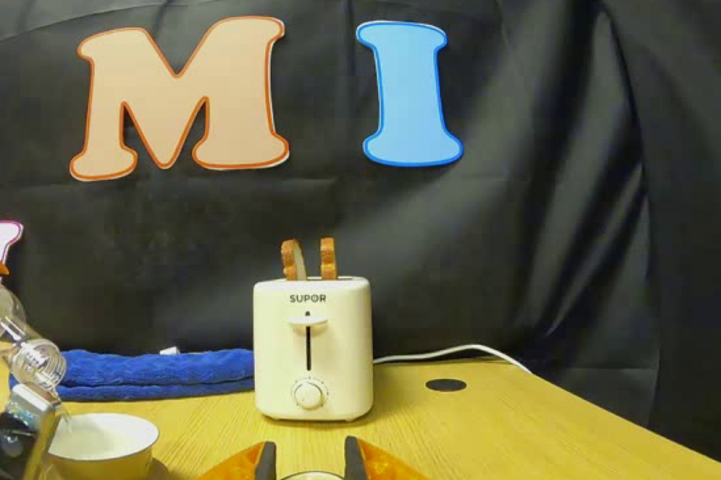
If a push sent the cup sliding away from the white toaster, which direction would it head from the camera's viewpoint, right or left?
Left

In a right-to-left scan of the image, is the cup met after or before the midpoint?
After

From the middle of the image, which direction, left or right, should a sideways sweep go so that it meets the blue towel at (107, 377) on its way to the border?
Left

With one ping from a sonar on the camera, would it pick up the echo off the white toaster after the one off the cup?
Yes

